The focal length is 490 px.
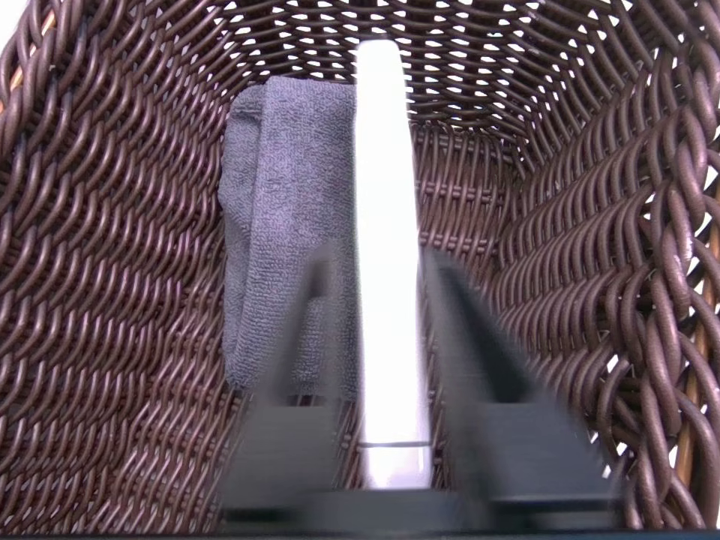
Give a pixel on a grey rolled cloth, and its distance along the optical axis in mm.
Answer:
(283, 187), 153 mm

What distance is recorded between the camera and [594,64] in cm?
15.5

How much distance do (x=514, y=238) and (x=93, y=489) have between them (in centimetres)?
18.7

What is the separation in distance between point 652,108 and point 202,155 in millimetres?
161

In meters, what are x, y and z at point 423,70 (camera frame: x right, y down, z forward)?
(0.025, -0.079, 0.194)

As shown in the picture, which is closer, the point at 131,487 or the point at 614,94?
the point at 614,94

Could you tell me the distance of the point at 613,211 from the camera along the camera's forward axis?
125mm

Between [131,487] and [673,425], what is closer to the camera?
[673,425]

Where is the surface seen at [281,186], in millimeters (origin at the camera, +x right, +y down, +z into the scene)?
(-25, -27, 153)

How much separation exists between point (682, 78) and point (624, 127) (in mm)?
20

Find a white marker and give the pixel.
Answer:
(385,187)

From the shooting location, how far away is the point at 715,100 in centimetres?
10.7

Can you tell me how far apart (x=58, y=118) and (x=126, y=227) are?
0.143 feet

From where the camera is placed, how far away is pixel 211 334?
0.199m

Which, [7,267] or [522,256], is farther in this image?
[522,256]

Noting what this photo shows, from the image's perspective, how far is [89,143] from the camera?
0.157 metres

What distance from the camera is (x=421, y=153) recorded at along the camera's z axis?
8.11 inches

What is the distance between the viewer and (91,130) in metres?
0.157

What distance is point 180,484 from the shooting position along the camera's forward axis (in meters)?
0.183
